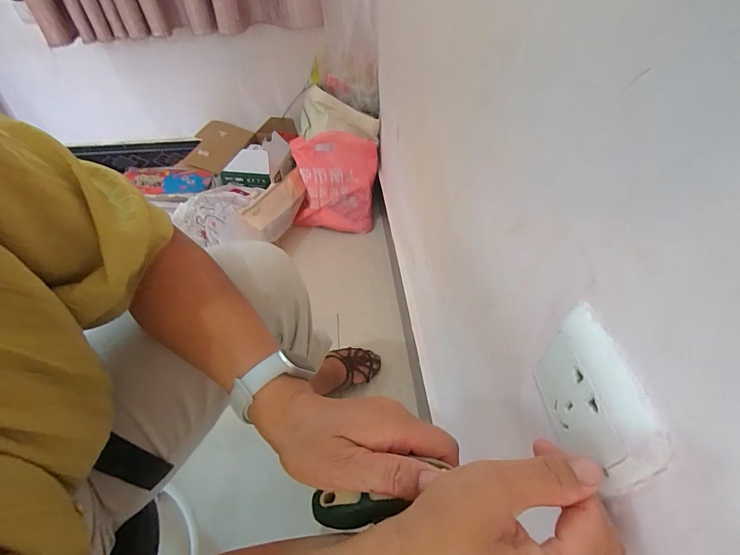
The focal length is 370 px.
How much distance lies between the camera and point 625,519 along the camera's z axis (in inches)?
7.40

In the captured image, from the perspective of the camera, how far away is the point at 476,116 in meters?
0.96

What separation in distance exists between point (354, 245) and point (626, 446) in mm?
945

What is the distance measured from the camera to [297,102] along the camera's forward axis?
1165 millimetres

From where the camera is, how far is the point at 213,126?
1.17m

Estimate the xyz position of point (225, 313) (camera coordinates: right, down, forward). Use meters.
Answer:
(-0.112, 0.028, 0.285)

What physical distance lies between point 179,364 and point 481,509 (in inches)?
12.47

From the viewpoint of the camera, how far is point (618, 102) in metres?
0.79

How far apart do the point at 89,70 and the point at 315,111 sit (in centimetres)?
67.1

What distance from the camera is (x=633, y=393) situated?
172 mm

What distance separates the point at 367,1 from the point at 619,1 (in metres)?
0.52

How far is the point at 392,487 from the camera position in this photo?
0.20 m

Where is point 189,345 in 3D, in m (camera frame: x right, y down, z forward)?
(-0.141, 0.053, 0.286)

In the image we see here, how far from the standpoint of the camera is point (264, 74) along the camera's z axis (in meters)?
1.12

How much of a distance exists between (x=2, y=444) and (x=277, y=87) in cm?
117.1

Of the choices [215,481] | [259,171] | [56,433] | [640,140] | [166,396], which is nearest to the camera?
[56,433]

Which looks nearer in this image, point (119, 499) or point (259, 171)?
point (119, 499)

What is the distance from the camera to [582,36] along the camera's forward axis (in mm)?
692

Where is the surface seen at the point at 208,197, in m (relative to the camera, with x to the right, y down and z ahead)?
(-0.413, -0.206, 0.937)

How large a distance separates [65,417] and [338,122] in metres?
1.00

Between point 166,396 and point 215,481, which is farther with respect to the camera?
point 215,481

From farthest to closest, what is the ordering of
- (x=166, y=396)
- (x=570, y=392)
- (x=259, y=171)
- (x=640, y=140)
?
(x=259, y=171), (x=640, y=140), (x=166, y=396), (x=570, y=392)
